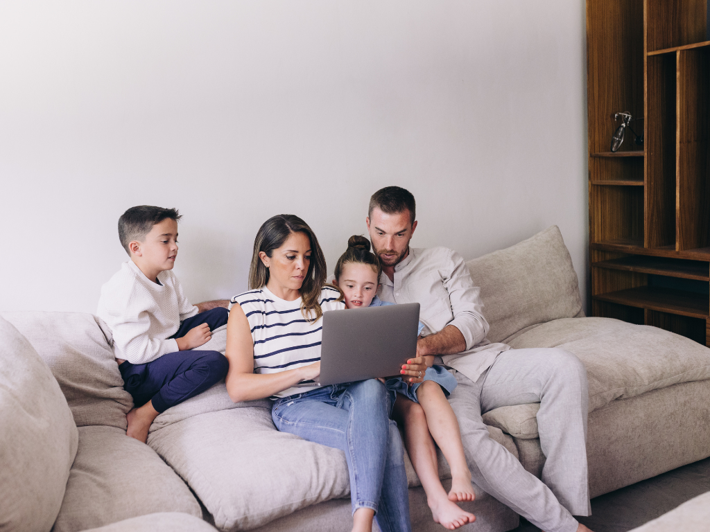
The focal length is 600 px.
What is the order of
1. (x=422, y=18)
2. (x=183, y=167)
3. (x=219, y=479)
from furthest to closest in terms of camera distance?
(x=422, y=18)
(x=183, y=167)
(x=219, y=479)

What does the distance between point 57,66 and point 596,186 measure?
8.39 feet

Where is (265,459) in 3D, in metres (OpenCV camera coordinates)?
(-0.23, 0.49, 1.52)

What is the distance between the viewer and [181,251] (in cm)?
221

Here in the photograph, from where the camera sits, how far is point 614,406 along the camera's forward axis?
2.01m

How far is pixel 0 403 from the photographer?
3.92 ft

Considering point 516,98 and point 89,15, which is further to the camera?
point 516,98

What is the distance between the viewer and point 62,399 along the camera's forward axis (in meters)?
1.51

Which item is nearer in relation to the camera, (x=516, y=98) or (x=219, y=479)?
(x=219, y=479)

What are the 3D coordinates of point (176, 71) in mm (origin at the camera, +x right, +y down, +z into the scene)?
(-641, -701, 2148)

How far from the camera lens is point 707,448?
222 centimetres

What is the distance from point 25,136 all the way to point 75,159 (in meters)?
0.16

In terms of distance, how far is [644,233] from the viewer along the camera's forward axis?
9.53 ft

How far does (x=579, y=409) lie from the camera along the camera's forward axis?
1.77 meters

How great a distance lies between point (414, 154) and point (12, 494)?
2.06 m

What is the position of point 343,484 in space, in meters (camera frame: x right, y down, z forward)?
(-0.03, 0.56, 1.54)

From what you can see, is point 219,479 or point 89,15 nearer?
point 219,479

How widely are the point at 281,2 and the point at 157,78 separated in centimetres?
58

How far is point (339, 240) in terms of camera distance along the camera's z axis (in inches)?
100

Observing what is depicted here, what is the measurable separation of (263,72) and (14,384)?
4.82ft

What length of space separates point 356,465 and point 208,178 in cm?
124

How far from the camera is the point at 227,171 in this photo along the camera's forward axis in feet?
7.46

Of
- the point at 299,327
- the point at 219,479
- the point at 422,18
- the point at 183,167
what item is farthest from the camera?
the point at 422,18
